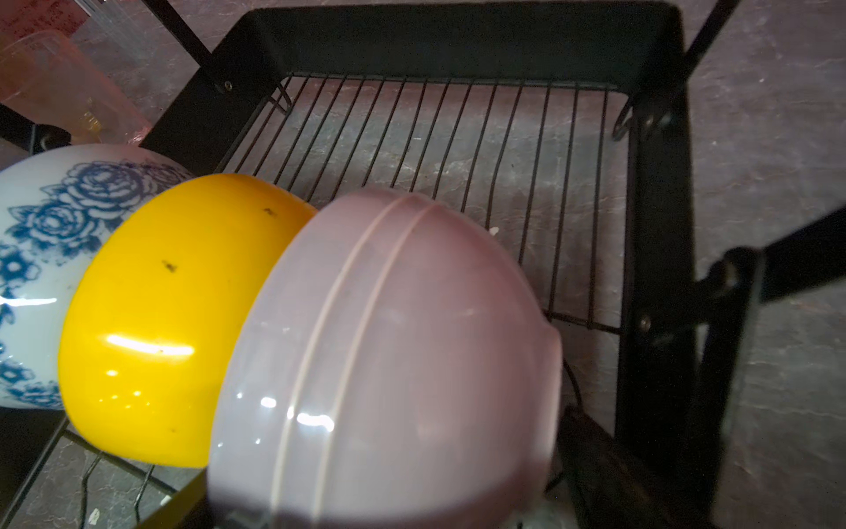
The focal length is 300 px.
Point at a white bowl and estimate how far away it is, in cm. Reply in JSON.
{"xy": [339, 373], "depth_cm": 5.7}
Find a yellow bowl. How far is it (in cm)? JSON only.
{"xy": [174, 276], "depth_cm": 8.3}
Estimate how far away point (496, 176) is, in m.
0.204
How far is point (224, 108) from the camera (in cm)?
21.9
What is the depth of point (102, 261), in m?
0.083
